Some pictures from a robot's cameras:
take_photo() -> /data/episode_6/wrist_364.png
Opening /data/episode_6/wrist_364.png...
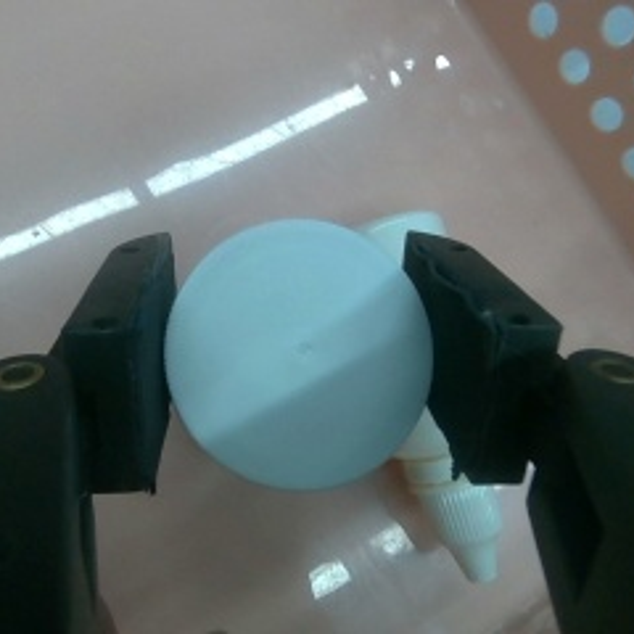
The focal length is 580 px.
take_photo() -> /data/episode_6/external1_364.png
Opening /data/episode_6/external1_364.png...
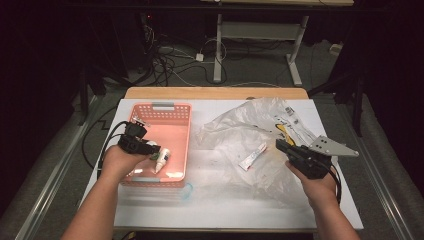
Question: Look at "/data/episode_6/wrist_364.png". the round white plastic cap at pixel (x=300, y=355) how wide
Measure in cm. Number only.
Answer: 4.2

